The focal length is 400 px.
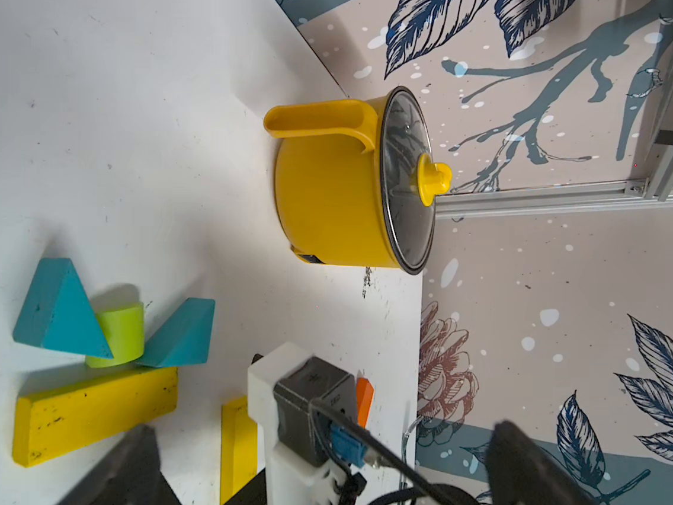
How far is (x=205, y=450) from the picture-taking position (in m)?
0.321

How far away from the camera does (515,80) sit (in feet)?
1.809

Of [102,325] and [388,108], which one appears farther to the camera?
[388,108]

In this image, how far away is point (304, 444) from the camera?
0.190 meters

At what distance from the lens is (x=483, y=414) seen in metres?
0.805

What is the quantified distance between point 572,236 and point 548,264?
68 mm

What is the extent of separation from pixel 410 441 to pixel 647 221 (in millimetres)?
578

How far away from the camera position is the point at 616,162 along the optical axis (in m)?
0.721

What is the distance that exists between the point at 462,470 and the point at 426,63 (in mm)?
689

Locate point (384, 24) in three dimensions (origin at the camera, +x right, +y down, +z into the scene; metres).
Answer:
(0.058, -0.263, 0.470)

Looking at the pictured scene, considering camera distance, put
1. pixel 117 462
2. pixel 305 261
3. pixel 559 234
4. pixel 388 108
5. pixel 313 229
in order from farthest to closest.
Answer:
pixel 559 234 > pixel 305 261 > pixel 313 229 > pixel 388 108 > pixel 117 462

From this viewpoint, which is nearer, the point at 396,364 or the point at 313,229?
the point at 313,229

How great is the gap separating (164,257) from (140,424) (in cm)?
10.1

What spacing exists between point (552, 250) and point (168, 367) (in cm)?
78.4

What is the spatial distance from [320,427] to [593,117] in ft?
2.110

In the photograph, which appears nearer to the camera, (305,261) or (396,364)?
(305,261)

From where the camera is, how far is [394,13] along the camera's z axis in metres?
0.456

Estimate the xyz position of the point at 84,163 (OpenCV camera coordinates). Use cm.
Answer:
(-15.2, -5.0, 23.1)

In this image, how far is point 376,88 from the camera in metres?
0.586

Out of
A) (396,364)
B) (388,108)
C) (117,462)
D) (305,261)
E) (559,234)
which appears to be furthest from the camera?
(559,234)

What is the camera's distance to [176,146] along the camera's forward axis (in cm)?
29.0

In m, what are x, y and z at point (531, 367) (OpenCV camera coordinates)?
(0.360, 0.197, 0.781)

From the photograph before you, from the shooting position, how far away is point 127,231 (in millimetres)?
257
